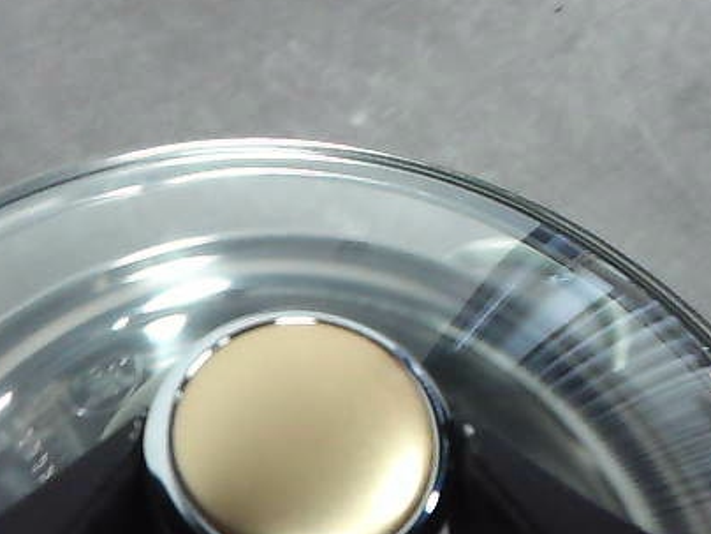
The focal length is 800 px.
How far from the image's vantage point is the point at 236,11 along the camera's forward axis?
57.4 centimetres

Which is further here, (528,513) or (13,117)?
(13,117)

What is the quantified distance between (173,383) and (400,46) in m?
0.48

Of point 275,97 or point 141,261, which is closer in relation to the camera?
point 141,261

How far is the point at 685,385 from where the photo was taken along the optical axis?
0.524ft

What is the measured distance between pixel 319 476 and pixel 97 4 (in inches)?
21.81

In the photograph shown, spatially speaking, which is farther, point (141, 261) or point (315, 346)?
point (141, 261)

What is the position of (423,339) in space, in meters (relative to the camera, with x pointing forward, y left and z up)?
(0.172, -0.014, -0.015)

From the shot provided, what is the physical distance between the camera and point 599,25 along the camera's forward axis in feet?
1.88

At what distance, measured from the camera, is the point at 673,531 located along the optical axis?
0.15m

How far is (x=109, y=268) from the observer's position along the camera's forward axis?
0.17m

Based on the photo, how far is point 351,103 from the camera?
0.52 metres

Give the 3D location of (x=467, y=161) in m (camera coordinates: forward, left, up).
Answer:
(0.487, -0.067, 0.064)

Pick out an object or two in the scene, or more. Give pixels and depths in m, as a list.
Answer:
- tan knob (305,446): 0.103 m

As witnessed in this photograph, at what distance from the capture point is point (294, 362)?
0.363ft

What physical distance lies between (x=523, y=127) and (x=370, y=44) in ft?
0.41

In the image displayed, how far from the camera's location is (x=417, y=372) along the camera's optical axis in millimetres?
113

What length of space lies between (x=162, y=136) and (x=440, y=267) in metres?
0.35
